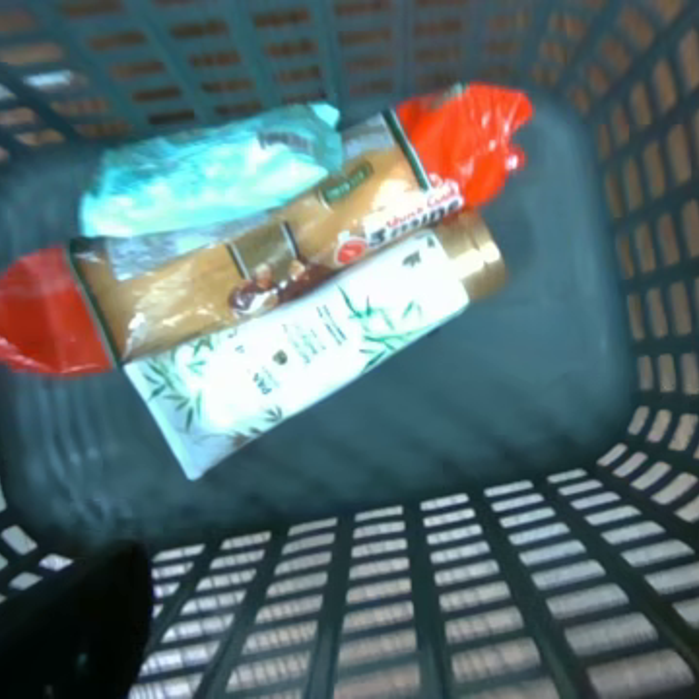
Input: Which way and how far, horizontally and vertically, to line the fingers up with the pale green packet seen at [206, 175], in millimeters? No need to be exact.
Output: Move the gripper 118 millimeters left and 13 millimeters up.
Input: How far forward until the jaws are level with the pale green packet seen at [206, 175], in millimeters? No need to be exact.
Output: 247 millimeters in the pointing direction.
